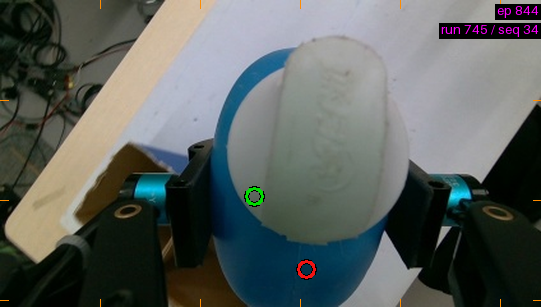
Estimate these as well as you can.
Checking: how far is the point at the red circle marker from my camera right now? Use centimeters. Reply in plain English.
Approximately 8.2 centimetres.

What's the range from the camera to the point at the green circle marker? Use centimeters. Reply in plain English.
Looks like 6.9 centimetres.

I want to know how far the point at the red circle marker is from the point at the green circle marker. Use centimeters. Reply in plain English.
Approximately 3.1 centimetres.

